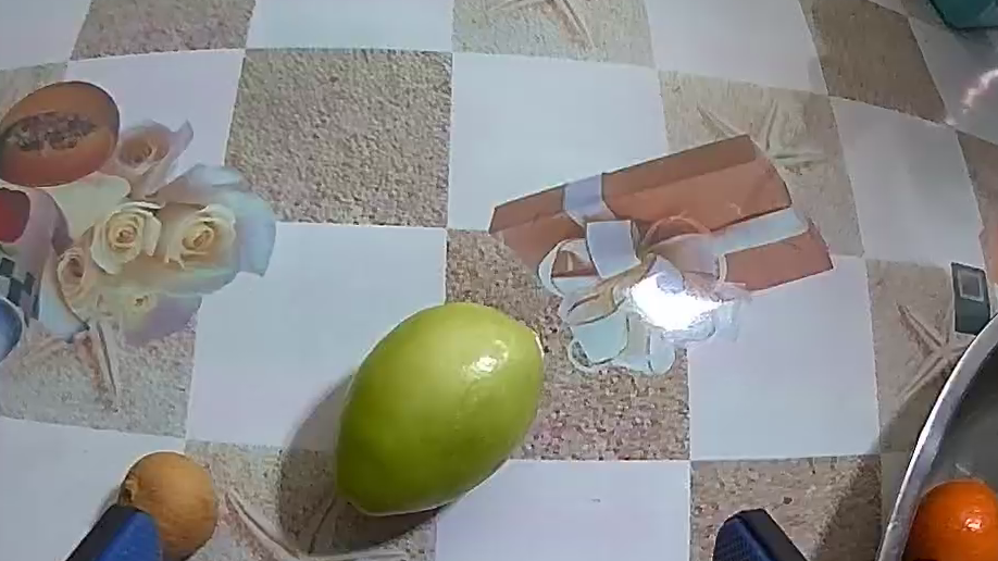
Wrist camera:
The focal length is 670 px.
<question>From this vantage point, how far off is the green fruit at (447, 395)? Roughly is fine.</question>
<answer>5 in</answer>
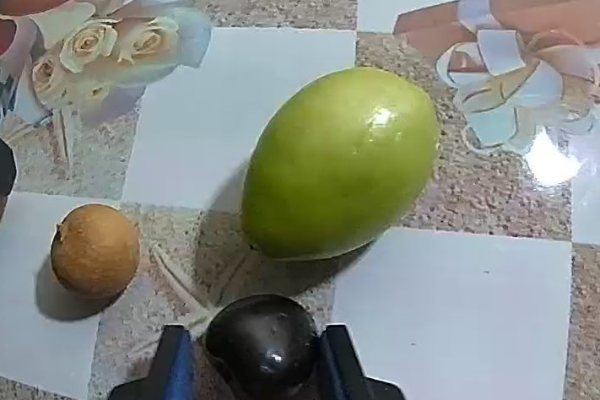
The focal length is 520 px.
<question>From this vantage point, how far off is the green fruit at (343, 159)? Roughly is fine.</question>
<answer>4 in</answer>
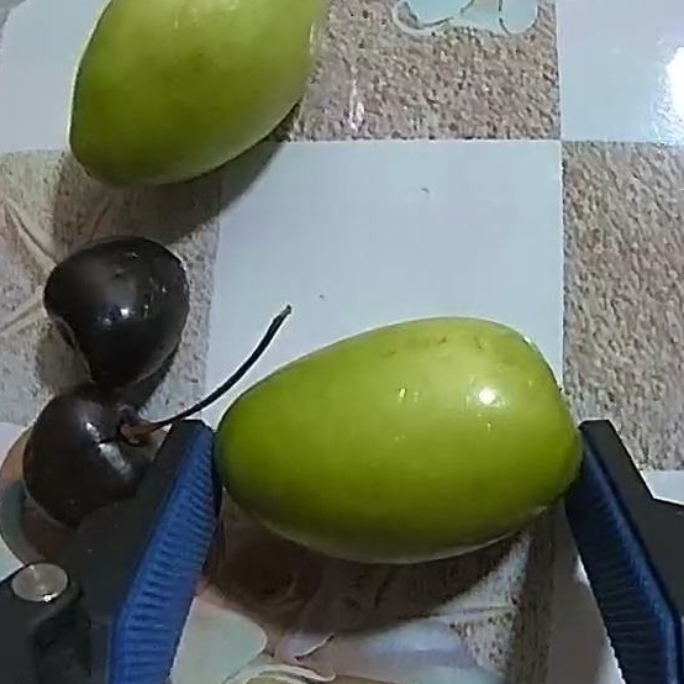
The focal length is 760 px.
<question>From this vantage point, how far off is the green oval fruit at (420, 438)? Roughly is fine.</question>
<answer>4 in</answer>
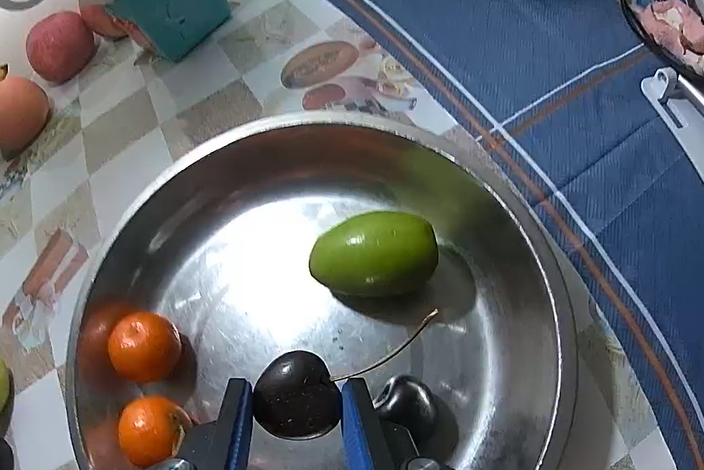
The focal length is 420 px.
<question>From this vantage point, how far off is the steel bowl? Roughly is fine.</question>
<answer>9 in</answer>
